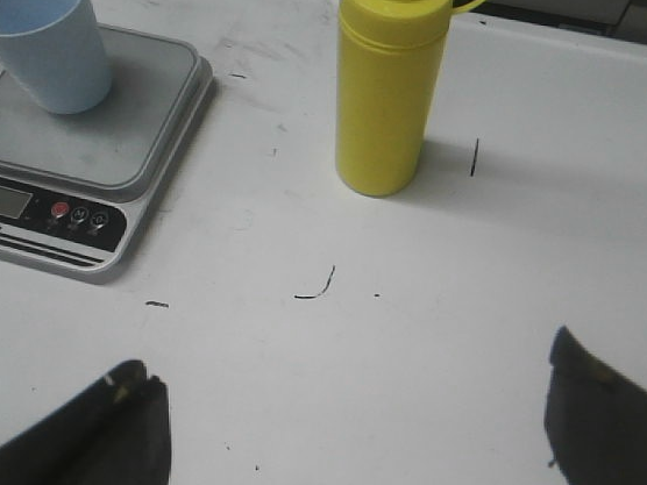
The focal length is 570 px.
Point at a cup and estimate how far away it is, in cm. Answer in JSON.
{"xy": [59, 36], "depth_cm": 35.5}
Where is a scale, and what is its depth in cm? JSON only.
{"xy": [68, 185], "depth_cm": 40.2}
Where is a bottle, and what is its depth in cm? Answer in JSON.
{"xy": [393, 16], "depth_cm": 28.9}
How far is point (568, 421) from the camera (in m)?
0.10
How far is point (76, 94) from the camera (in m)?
0.40
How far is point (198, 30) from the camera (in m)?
0.51
